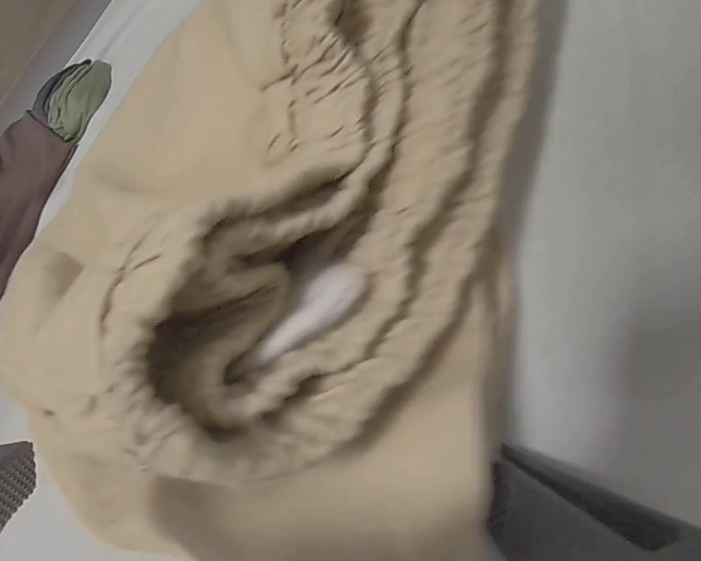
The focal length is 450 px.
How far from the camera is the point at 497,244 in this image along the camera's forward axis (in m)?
0.10

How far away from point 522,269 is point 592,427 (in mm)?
34

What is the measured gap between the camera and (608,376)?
0.08 m

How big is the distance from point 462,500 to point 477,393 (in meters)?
0.02

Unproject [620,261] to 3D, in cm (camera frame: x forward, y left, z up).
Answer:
(8.3, -5.2, 0.3)

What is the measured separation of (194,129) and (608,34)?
15.5 cm

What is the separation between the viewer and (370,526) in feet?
0.29

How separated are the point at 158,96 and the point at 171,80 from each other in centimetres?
1.4

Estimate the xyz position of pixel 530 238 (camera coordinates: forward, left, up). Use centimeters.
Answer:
(9.7, -3.9, 0.8)

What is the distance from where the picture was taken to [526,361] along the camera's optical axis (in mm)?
88

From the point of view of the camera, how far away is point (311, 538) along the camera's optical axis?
0.09 meters

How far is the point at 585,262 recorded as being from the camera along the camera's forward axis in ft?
0.29

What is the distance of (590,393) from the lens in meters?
0.08

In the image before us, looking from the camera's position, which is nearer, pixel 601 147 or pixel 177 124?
pixel 601 147

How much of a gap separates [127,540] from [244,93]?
0.543 ft

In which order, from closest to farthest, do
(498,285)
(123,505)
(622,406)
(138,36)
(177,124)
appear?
(622,406), (498,285), (123,505), (177,124), (138,36)

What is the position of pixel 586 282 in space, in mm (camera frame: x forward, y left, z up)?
(86, -46, -1)

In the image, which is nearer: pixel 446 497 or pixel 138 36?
pixel 446 497

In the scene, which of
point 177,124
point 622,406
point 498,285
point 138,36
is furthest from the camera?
point 138,36

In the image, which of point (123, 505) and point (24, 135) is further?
point (24, 135)

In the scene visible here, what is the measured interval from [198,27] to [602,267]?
0.20 meters

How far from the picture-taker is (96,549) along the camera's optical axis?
13.5 cm

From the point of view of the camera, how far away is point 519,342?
0.09 meters
